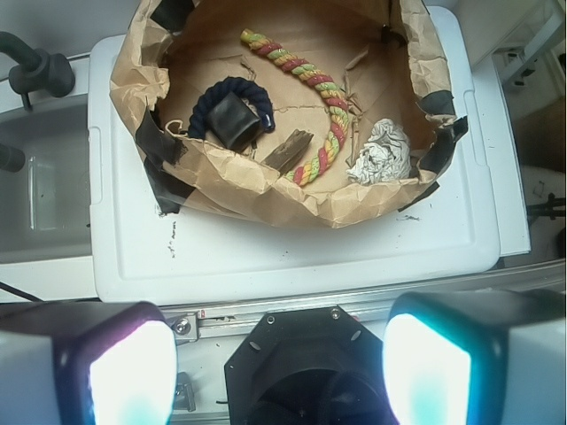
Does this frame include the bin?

Yes

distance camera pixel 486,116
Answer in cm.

27.6 centimeters

